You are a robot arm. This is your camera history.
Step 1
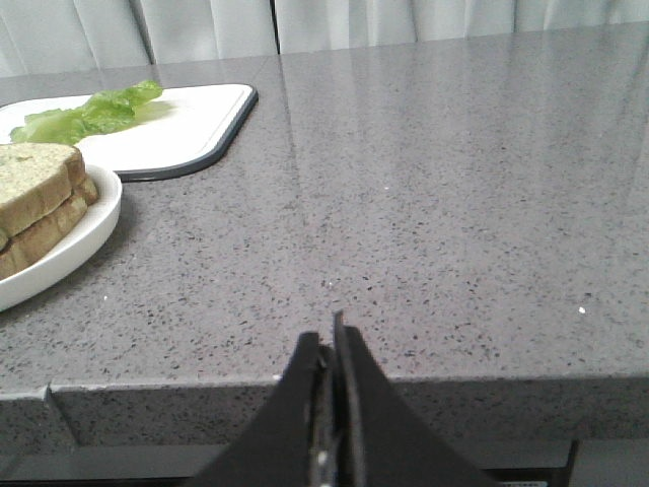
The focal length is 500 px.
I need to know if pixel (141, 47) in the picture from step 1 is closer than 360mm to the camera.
no
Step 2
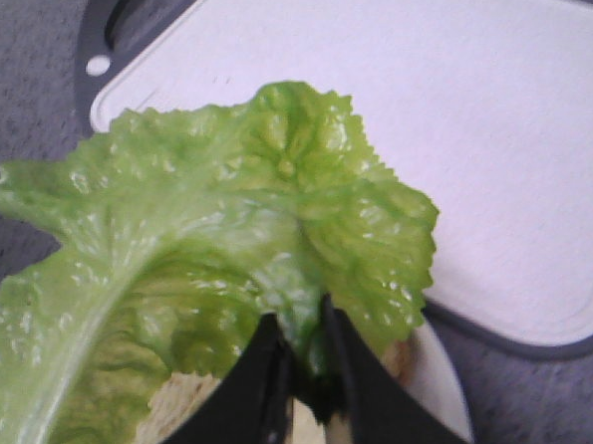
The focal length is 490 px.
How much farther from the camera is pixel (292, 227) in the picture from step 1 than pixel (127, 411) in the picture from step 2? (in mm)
182mm
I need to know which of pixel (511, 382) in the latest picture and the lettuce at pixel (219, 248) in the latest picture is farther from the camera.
pixel (511, 382) in the latest picture
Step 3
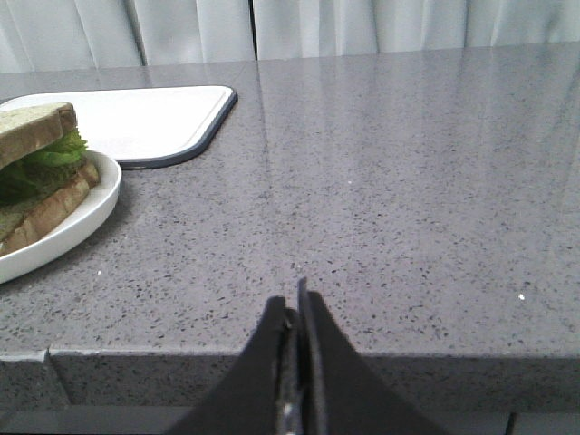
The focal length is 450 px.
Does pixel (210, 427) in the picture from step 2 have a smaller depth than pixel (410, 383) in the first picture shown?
yes
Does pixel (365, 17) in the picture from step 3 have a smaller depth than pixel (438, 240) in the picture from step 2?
no
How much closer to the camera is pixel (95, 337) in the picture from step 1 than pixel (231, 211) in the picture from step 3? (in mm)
79mm
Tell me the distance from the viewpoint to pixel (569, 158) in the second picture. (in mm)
about 255mm
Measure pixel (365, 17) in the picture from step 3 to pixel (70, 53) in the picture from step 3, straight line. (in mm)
about 499mm
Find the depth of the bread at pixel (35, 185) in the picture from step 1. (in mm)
about 288mm
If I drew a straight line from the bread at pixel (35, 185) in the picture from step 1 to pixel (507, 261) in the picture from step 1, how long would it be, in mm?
about 262mm
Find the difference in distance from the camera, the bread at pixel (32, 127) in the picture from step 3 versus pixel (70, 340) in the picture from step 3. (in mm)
about 71mm
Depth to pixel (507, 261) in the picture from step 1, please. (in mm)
about 252mm
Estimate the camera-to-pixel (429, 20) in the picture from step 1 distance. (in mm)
about 713mm
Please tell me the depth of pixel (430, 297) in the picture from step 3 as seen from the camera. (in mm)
about 223mm
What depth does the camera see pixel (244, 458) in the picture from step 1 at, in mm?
about 68mm
